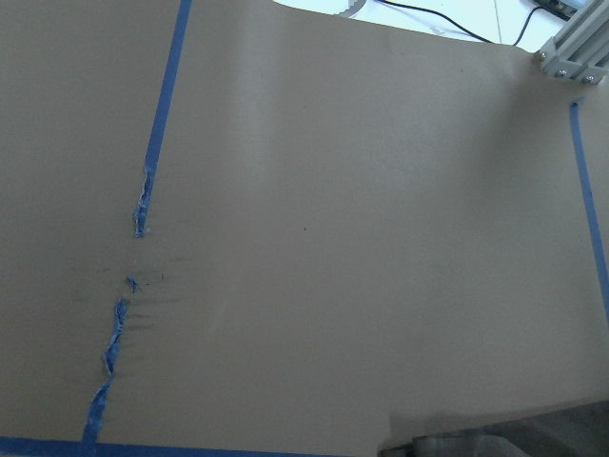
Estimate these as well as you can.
depth from camera for the spot at (503,85)
Somewhere near 45.1 cm.
what depth is the spot at (541,314) at
Close to 36.5 cm.
what depth is the spot at (549,399) at
Close to 34.0 cm.
What distance separates the spot at (273,106) from the camera?
That's 39.3 cm.
how far away is the spot at (503,85) from the spot at (469,270)
Just about 21.0 cm.
Say whether the spot at (339,417) is located less than 14 cm from the camera that shot this. True or false?
False
